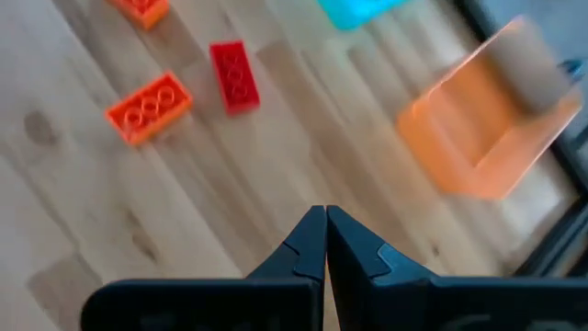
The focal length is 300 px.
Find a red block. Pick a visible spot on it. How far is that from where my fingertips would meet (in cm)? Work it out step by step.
Where the fingertips would meet: pixel (329, 217), depth ≈ 10.9 cm
Red block: pixel (235, 78), depth ≈ 27.9 cm
Forward = object depth - fingertip depth = 27.9 - 10.9 = 17.0 cm
Right of the fingertips ≈ -7.1 cm
Down from the fingertips ≈ -10.1 cm
Straight-line distance = √(forward² + right² + down²) = √(17.0² + (-7.1)² + (-10.1)²) = 21.0 cm
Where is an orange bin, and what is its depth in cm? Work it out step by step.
Pixel: (484, 122)
Edge pixels: (428, 174), (557, 67)
Size in pixels = √((557 - 428)² + (174 - 67)²) = 168 px
Actual size ≈ 19.2 cm
Depth = focal length × actual size / size in pixels = 300 × 19.2 / 168 = 34.3 cm
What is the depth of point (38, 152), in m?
0.244
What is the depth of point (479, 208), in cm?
35.4
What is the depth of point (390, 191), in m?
0.326
